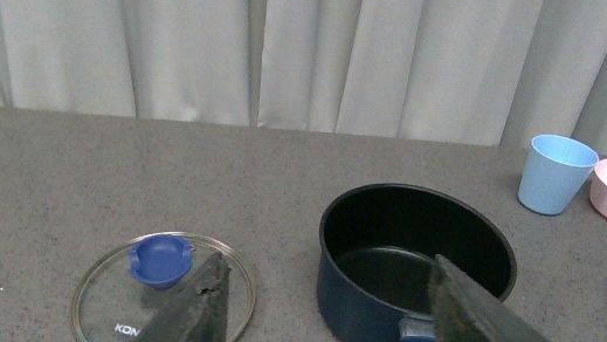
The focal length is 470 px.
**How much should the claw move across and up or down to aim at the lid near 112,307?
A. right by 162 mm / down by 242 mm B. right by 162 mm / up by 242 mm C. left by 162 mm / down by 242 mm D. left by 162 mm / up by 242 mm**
C

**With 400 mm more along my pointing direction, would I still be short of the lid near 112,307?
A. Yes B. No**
B

